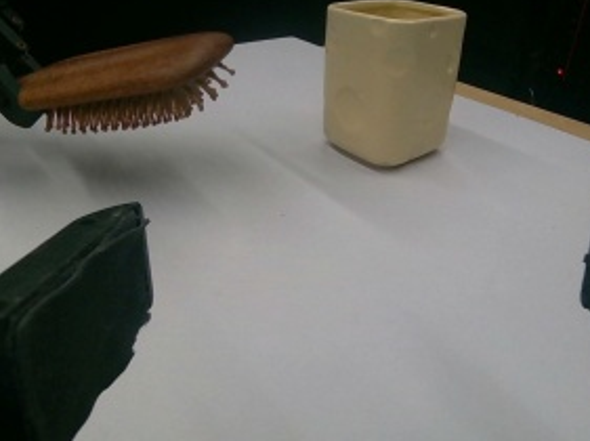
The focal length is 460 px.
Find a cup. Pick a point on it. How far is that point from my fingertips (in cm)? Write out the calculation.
Where the fingertips would meet: at (363, 215), depth: about 11.2 cm
Cup: at (393, 36), depth: about 29.5 cm
Forward = object depth - fingertip depth = 29.5 - 11.2 = 18.3 cm
Right of the fingertips: about 3.4 cm
Down from the fingertips: about -10.5 cm
Total distance = sqrt(forward^2 + right^2 + down^2) = sqrt(18.3^2 + 3.4^2 + (-10.5)^2) = 21.4 cm
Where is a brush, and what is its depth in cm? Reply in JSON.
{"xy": [133, 87], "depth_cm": 27.1}
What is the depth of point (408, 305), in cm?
23.0
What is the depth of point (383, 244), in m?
0.27
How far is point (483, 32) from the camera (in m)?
1.59
